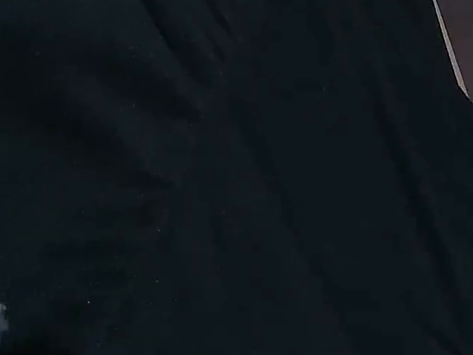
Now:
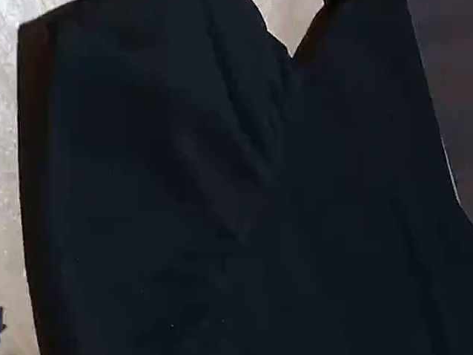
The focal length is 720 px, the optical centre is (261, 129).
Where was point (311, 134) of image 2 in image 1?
[267, 42]
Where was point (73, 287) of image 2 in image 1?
out of view
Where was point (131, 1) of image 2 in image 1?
out of view
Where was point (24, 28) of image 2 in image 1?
out of view
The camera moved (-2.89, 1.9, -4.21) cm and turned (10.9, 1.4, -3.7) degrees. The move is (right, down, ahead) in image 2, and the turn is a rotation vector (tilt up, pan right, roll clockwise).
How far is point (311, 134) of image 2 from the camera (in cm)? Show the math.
Same point in image 1: (267, 42)
Lens distortion: small
Without the rotation = (267, 42) rotated by (-10.9, -1.4, 3.7) degrees = (251, 179)
Shift in x = 251 - 311 = -60 px
Pixels from centre = 251 - 261 = -10 px
Depth = (focal length × move right - pixels from centre × move ahead) / shift = (720 × (-2.89) - (-10) × (-4.21)) / (-60) = (-2080.8 - 42.1) / (-60) = -2122.9 / (-60) = 35.4 cm
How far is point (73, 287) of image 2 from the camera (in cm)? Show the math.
Same point in image 1: out of view, so can't triangulate
Depth by eye ≈ 18.8 cm
